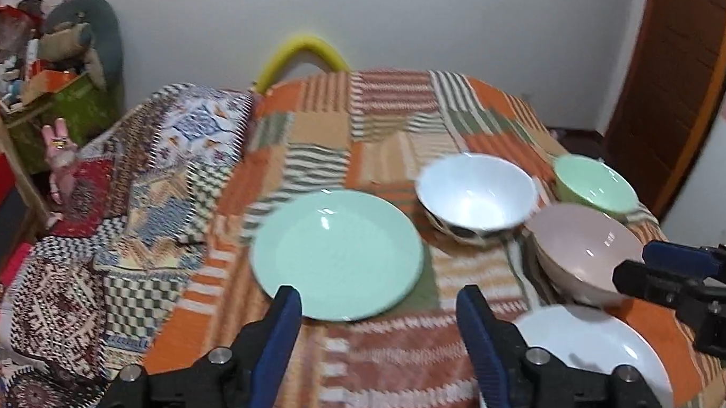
If the robot picked up the mint green plate at <338, 253>, it would carry it to the white plate at <596, 337> by moving it to the right in the frame.
In this picture, the pink bowl at <587, 248> is positioned, with respect to the white bowl at <475, 194>, to the right.
Moving the white bowl at <475, 194> over to the mint green bowl at <595, 184> requires a horizontal shift in the frame to the right.
versus the white bowl at <475, 194>, the white plate at <596, 337> in camera depth: closer
The depth of the white plate at <596, 337> relative to the mint green bowl at <595, 184>, from the camera's perspective: closer.
The answer for where the pink bowl at <587, 248> is vertically in the image relative to the white plate at <596, 337> is up.
